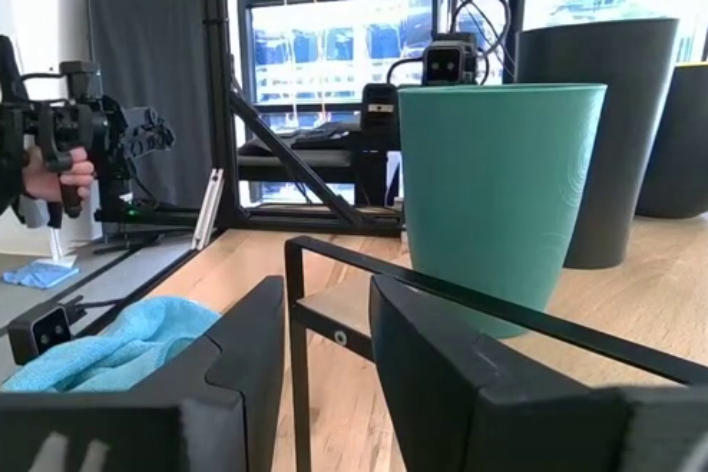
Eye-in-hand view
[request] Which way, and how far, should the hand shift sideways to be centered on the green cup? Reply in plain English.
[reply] To be in line with the green cup, the fingertips should slide 65 millimeters to the right.
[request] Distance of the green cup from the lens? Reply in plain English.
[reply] From the lens, the green cup is about 169 millimeters away.
